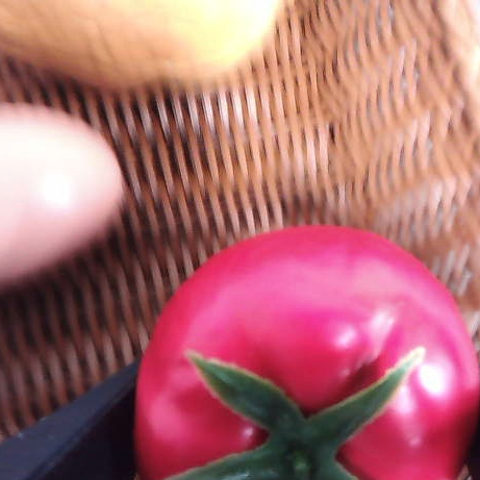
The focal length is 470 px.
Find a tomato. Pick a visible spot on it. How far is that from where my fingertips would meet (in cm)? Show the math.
Where the fingertips would meet: at (307, 364), depth ~ 12.3 cm
Tomato: at (306, 354), depth ~ 8.8 cm
Ahead = object depth - fingertip depth = 8.8 - 12.3 = -3.5 cm
Right of the fingertips ~ 0.0 cm
Down from the fingertips ~ -1.0 cm
Total distance = sqrt(ahead**2 + right**2 + down**2) = sqrt((-3.5)**2 + 0.0**2 + (-1.0)**2) = 3.6 cm
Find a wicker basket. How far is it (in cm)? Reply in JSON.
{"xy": [379, 135], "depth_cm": 16.1}
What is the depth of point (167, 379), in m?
0.095
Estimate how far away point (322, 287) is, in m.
0.094
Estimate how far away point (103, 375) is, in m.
0.153
